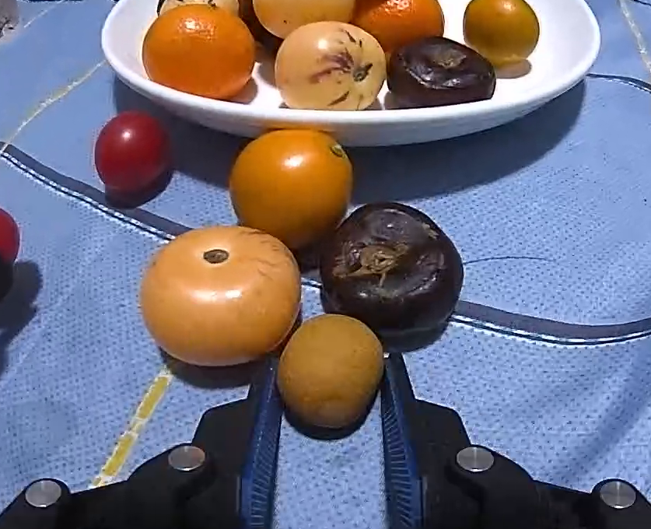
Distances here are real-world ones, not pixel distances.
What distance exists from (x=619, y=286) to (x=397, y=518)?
10.3 cm

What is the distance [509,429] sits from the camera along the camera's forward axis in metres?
0.118

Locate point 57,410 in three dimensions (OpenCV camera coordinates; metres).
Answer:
(-0.083, 0.046, 0.128)

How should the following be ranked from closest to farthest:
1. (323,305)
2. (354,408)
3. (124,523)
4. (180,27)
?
1. (124,523)
2. (354,408)
3. (323,305)
4. (180,27)

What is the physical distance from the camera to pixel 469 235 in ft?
0.521

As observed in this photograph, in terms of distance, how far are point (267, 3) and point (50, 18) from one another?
0.268m

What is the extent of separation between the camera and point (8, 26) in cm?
28.9

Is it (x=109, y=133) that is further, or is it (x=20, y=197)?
(x=20, y=197)

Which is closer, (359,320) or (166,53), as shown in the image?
(359,320)

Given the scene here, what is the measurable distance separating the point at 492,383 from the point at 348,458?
4.5 centimetres

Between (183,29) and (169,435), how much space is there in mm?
146

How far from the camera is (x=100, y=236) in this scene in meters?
0.167

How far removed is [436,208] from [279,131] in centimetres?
6.2

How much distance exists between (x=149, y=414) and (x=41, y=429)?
0.125ft

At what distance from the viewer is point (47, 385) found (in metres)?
0.133

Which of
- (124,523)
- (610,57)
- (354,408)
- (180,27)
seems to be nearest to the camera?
(124,523)

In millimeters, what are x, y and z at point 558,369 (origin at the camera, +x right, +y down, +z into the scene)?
(68, 31, 126)

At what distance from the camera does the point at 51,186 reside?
0.609ft

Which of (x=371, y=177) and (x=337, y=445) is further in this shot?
(x=371, y=177)

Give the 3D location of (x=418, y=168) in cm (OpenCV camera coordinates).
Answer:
(3.5, -3.7, 17.8)

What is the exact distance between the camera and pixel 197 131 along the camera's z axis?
7.86 inches

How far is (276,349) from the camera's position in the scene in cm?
12.8

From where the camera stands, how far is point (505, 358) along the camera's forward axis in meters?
0.131
